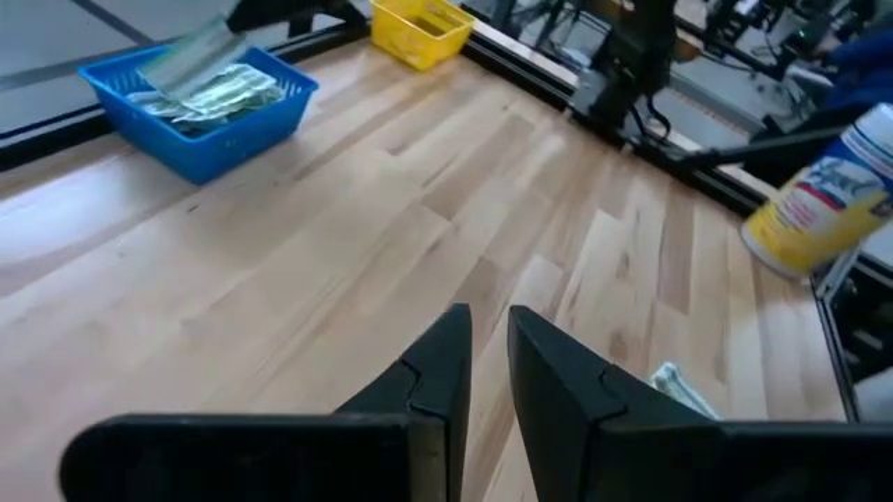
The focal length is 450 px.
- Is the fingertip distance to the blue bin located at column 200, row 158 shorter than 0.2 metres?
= no
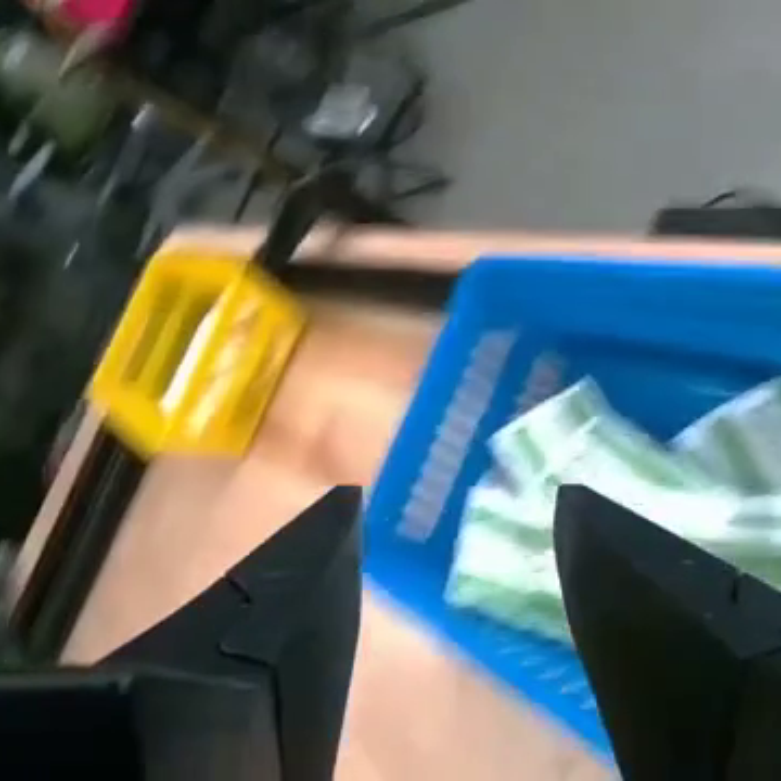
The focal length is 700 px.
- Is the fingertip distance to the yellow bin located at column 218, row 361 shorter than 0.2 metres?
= no
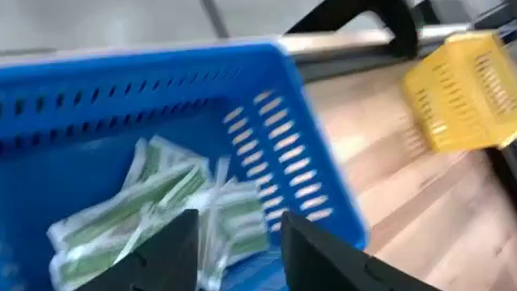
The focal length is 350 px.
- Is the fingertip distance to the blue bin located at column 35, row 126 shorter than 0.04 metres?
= no
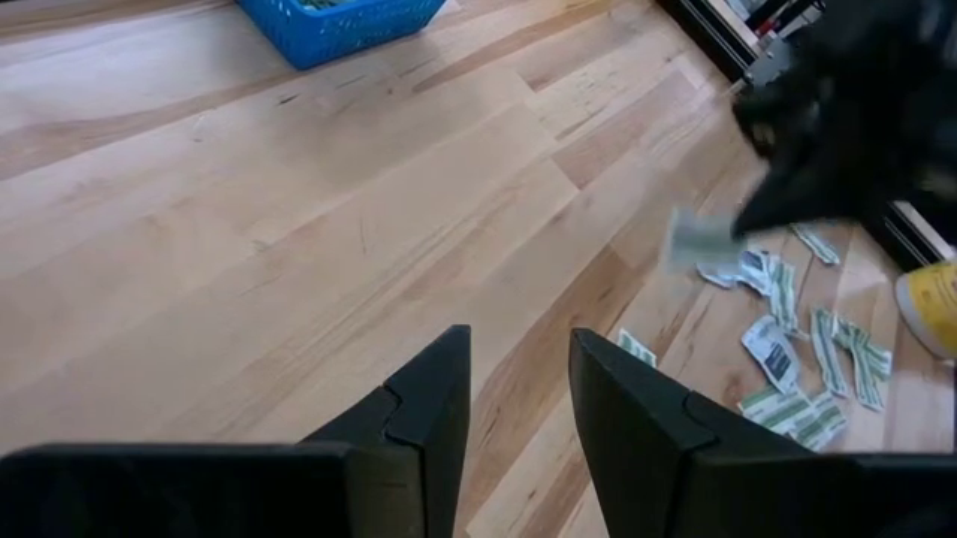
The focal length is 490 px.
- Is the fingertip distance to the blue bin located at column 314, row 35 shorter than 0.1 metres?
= no
